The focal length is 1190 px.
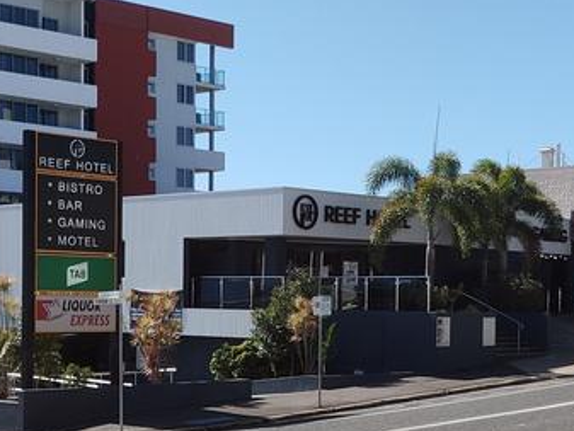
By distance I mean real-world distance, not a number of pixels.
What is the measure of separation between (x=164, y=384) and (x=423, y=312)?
9603mm

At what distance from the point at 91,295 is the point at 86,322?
1.90ft

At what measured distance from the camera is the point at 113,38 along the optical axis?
7167 centimetres

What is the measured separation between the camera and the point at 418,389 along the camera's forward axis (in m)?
28.2

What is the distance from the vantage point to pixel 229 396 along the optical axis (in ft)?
86.5

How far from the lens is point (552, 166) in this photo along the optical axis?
62.9 metres

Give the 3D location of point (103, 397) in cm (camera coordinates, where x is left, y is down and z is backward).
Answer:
(367, 364, -2367)

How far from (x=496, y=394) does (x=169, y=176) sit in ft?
162

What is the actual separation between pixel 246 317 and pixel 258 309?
1.35 meters

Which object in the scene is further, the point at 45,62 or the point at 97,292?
the point at 45,62

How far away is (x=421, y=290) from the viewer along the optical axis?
33418 mm

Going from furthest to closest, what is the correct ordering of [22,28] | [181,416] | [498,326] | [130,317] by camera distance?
1. [22,28]
2. [498,326]
3. [130,317]
4. [181,416]

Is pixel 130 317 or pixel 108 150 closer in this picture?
pixel 108 150

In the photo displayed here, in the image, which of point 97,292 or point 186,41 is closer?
point 97,292

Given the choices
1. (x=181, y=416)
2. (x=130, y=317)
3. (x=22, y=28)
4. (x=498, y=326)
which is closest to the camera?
(x=181, y=416)

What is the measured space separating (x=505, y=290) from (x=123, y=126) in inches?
1569

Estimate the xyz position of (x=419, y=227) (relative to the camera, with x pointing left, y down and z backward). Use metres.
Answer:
(-4.42, 0.40, -39.52)

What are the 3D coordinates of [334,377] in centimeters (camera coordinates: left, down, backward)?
(-120, 406, -2979)

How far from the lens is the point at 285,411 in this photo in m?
24.5

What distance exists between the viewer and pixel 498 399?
25.8 m

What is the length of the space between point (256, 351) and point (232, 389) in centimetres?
532

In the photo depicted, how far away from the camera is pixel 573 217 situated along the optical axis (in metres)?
47.5

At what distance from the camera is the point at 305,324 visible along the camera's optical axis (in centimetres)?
3043
